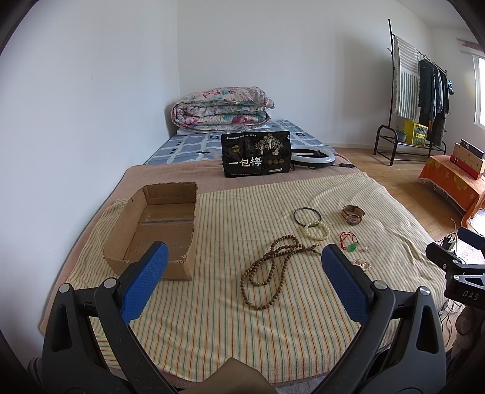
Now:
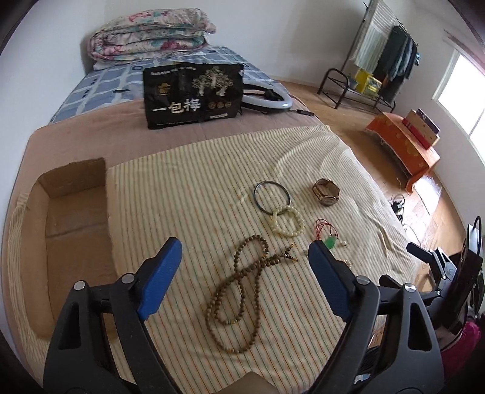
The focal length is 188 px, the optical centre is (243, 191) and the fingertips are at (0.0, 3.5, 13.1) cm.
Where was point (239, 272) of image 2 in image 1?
[273, 253]
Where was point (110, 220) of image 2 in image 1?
[194, 220]
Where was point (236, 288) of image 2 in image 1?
[269, 263]
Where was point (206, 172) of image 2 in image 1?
[262, 201]
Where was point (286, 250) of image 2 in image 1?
[312, 246]
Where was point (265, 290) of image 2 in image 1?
[291, 269]
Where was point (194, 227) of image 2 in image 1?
[249, 228]
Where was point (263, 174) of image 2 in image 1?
[303, 204]
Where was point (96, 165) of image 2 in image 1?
[189, 187]
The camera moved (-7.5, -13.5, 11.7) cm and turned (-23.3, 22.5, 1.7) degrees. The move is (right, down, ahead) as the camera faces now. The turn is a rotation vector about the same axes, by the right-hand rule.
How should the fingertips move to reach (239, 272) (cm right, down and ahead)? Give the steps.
Match in image 1: (273, 253)
Lens distortion: small
With the camera's turn undone = (273, 253) rotated by (23.3, -22.5, -1.7) degrees = (198, 174)
Parallax in y = 174 - 272 = -98 px
Pixels from centre = 174 - 191 = -17 px
Depth = (focal length · move down - pixels from centre · move ahead) / parallax = (188 · (-13.5) - (-17) · 11.7) / (-98) = (-2538 - (-198.9)) / (-98) = -2339.1 / (-98) = 23.9 cm
Right of the camera ≈ -0.5 cm
Down from the camera ≈ 11.1 cm
From the fingertips = (right, down, depth) - fingertips = (-0.5, 11.1, 23.9) - (0.0, 3.5, 13.1) = (-0.5, 7.6, 10.8) cm
If I closed now, would that point be between the fingertips? no
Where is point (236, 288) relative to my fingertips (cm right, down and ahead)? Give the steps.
Match in image 1: (269, 263)
Lens distortion: large, but it mostly cancels out here
With the camera's turn undone = (269, 263) rotated by (23.3, -22.5, -1.7) degrees = (195, 183)
Parallax in y = 183 - 288 = -105 px
Pixels from centre = 183 - 191 = -8 px
Depth = (focal length · move down - pixels from centre · move ahead) / parallax = (188 · (-13.5) - (-8) · 11.7) / (-105) = (-2538 - (-93.6)) / (-105) = -2444.4 / (-105) = 23.3 cm
Right of the camera ≈ -0.8 cm
Down from the camera ≈ 13.4 cm
From the fingertips = (right, down, depth) - fingertips = (-0.8, 13.4, 23.3) - (0.0, 3.5, 13.1) = (-0.8, 9.9, 10.2) cm
If I closed now, would that point be between the fingertips? no
